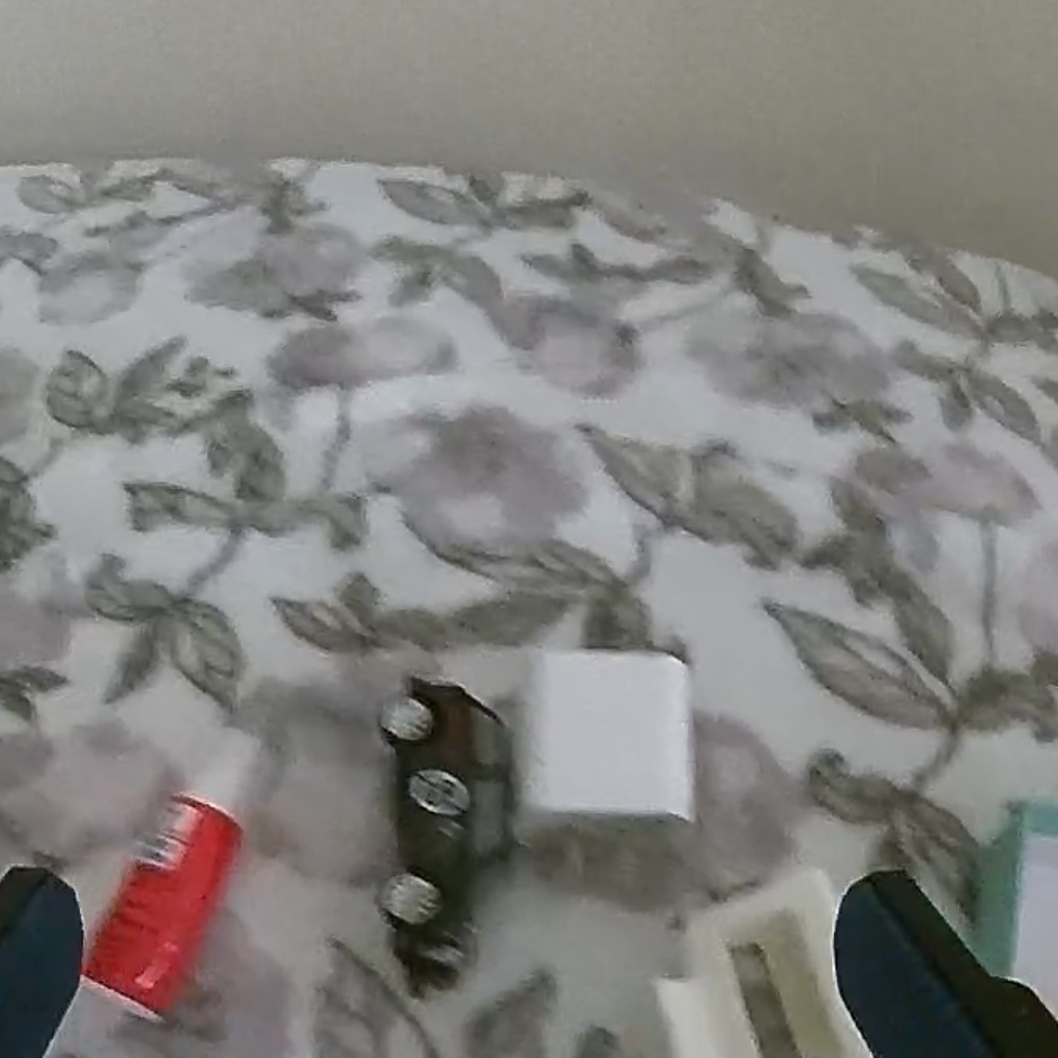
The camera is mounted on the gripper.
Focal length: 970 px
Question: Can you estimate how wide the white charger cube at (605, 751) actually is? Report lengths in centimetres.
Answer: about 4.2 centimetres

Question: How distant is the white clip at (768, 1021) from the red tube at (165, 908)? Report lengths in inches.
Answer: about 5.3 inches

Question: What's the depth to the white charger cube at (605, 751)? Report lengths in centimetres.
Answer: about 21.8 centimetres

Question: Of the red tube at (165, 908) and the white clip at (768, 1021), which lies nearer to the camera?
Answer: the white clip

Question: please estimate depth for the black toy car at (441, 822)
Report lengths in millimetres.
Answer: about 204 millimetres

